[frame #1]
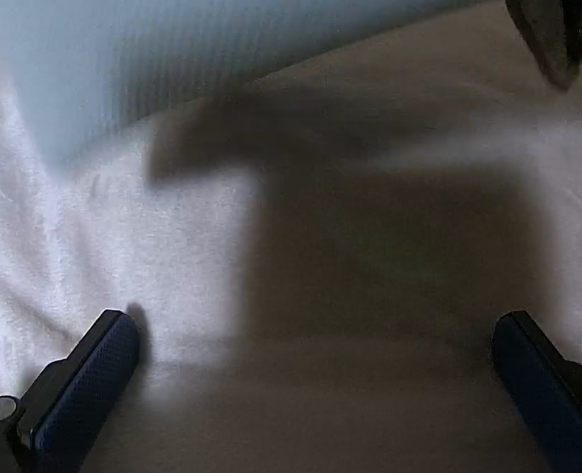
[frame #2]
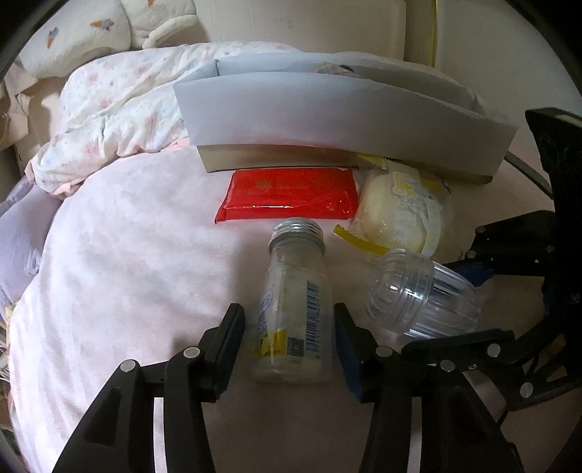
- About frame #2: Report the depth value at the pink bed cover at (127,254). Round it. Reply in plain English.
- I'd say 6 in.
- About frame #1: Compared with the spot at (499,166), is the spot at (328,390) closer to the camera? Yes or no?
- yes
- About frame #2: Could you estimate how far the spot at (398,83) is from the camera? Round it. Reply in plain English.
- The spot at (398,83) sits about 8 in away.
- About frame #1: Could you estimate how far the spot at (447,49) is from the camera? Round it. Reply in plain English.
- 7 in.
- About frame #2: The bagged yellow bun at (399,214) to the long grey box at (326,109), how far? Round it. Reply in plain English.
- About 5 in, straight-line.
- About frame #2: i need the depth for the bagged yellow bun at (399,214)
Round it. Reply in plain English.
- The bagged yellow bun at (399,214) sits about 5 in away.
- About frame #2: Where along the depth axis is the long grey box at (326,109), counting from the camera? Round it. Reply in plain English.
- 7 in or so.
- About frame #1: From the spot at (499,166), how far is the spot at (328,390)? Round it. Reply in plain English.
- I'd say 4 in.
